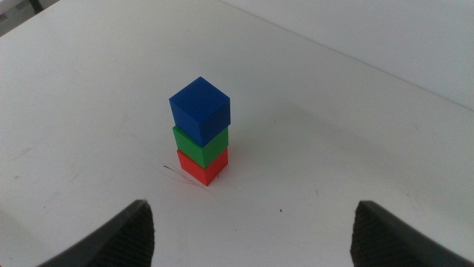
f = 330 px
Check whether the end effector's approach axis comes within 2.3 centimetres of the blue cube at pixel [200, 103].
no

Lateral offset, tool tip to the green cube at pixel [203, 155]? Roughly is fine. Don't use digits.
left five centimetres

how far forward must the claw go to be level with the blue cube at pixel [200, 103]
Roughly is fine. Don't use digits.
twenty-six centimetres

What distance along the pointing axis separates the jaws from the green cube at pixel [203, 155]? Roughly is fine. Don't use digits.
twenty-eight centimetres

